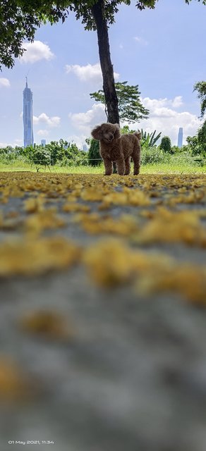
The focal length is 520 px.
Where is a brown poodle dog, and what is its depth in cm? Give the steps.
Location: (118, 148)
Edges: (100, 125), (137, 173)
Apparent size = √((137 − 100)² + (173 − 125)²) = 61 px
True size ≈ 45.0 cm
Depth = focal length × true size / apparent size = 520 × 45.0 / 61 = 383.6 cm
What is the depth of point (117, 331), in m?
1.407
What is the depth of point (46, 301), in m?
1.438
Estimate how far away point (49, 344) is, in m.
1.395
